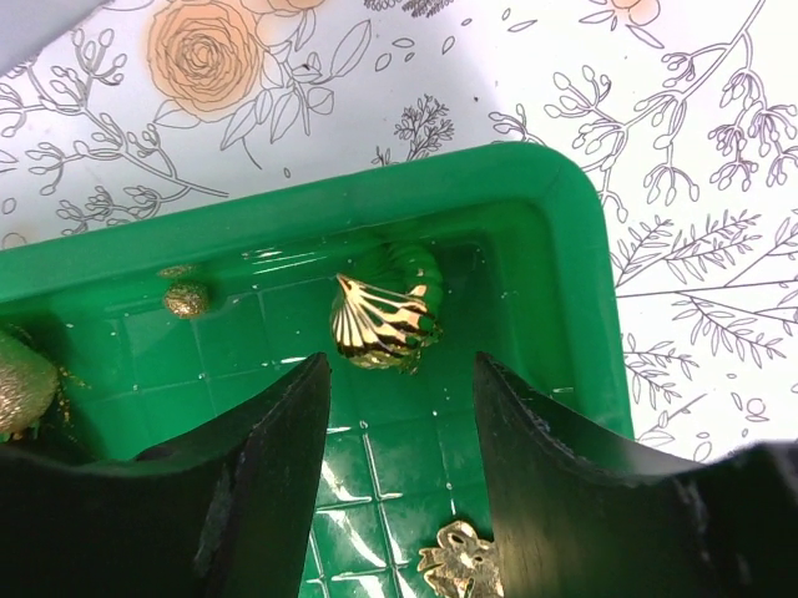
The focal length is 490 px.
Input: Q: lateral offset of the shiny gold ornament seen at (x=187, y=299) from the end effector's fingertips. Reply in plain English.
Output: 0.070 m to the left or so.
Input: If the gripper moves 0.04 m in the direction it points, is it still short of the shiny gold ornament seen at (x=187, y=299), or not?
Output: No.
